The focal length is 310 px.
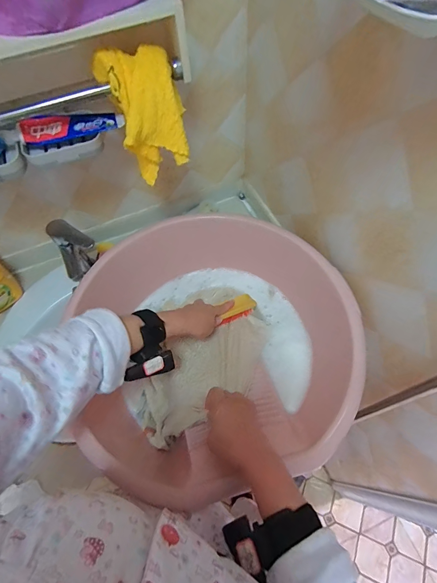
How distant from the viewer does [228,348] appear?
0.541 m

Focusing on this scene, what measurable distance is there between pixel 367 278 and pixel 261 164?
1.253 feet

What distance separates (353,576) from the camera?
0.890 ft

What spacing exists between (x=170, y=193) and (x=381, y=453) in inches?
30.38

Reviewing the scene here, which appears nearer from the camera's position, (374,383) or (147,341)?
(147,341)

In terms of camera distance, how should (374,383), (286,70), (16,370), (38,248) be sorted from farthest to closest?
(38,248) → (374,383) → (286,70) → (16,370)

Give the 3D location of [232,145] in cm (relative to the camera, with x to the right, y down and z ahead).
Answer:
(3.5, -35.0, 73.6)

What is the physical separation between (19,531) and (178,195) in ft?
2.307

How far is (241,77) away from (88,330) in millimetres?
581

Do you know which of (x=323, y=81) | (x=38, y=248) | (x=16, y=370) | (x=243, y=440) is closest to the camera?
(x=16, y=370)

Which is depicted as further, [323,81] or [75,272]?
[75,272]

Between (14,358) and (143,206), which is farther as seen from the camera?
(143,206)

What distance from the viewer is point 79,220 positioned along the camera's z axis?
2.432 feet

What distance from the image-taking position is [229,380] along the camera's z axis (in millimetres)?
493

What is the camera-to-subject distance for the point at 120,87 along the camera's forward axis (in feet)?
1.454

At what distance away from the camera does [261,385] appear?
485 millimetres

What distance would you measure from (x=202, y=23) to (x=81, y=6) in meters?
0.220

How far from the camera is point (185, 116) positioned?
622mm

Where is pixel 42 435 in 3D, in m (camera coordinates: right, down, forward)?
(-0.169, 0.138, 0.295)

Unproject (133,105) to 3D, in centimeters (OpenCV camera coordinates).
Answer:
(-12.4, -27.1, 44.6)

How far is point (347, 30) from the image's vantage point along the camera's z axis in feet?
1.137

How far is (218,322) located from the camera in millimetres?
553

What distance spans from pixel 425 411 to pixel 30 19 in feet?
2.515
